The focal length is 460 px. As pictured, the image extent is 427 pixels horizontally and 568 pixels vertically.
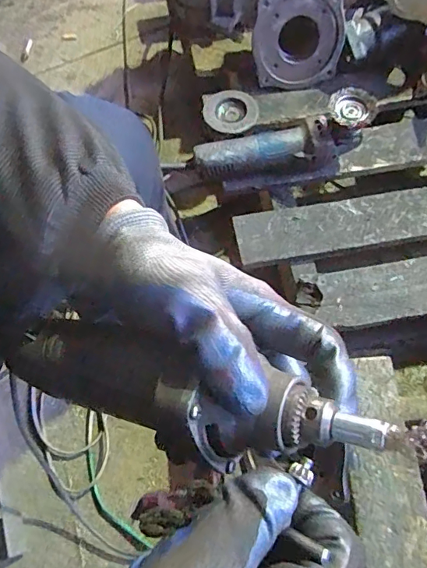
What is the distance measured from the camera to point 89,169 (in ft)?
0.91

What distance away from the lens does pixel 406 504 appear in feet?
1.89

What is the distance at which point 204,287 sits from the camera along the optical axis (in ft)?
0.74

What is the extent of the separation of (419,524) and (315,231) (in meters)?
0.43

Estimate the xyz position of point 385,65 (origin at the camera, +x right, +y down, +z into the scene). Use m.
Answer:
(0.327, -0.414, 0.888)

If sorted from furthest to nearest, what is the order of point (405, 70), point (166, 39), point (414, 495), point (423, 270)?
point (166, 39) → point (405, 70) → point (423, 270) → point (414, 495)

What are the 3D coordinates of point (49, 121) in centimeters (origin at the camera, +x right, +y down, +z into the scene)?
(-10.2, -10.1, 29.3)

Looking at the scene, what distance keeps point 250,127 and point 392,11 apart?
11.92 inches

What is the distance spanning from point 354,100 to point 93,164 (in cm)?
56.7

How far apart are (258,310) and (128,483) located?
1.843 ft

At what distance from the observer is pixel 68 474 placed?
2.297ft

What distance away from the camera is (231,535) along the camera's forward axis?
0.17 m

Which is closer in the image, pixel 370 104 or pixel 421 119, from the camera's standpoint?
pixel 370 104

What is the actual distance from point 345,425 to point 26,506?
0.64m

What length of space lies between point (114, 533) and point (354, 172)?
0.69 metres

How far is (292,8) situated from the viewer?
0.78 metres

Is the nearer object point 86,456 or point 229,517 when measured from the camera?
point 229,517

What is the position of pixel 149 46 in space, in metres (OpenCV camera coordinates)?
(-0.152, -0.563, 1.122)

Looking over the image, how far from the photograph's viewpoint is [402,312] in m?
0.68

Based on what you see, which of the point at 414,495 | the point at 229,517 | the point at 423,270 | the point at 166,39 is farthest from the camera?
the point at 166,39

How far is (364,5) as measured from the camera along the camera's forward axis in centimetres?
86.4

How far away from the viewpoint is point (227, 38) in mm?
930

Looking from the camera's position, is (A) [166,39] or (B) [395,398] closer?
(B) [395,398]
